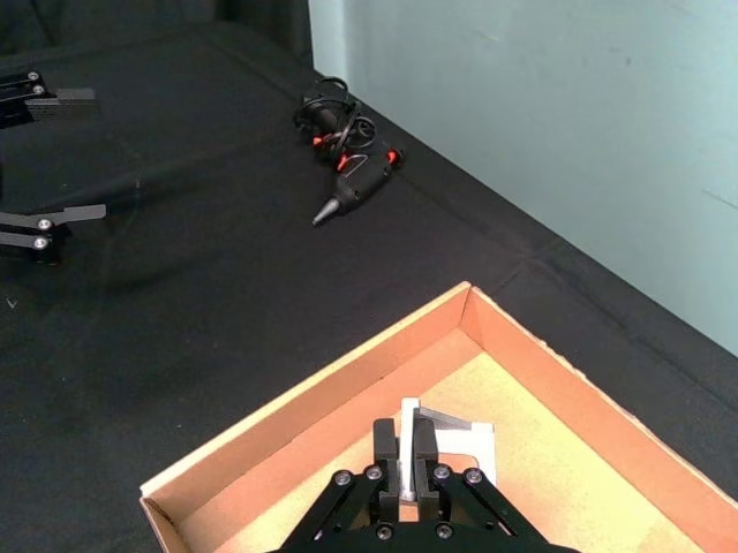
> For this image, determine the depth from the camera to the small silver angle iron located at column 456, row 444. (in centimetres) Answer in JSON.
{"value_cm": 15.8}
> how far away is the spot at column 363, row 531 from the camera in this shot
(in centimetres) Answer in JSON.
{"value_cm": 10.2}
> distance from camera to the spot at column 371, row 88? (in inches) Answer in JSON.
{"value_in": 37.4}
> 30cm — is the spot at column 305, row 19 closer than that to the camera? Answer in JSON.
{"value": false}
